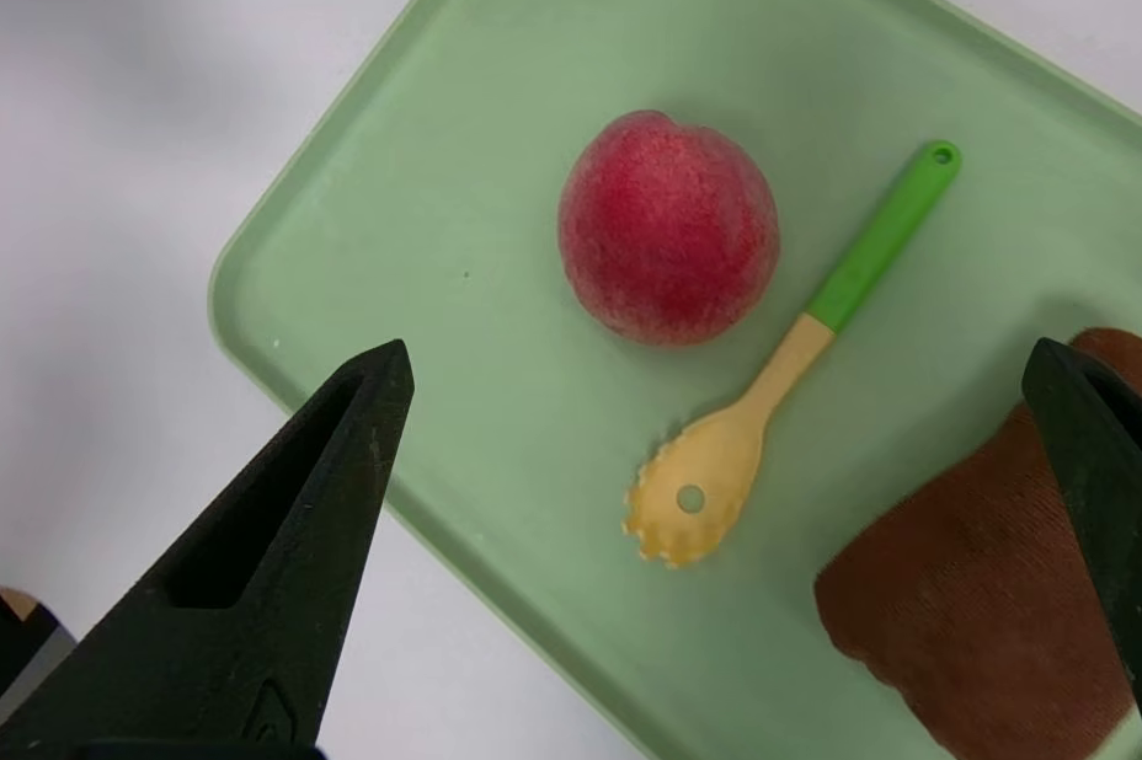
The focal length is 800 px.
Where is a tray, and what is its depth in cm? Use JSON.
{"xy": [444, 198], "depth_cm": 32.3}
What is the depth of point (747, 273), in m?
0.246
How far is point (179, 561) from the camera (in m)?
0.077
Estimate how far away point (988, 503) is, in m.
0.217
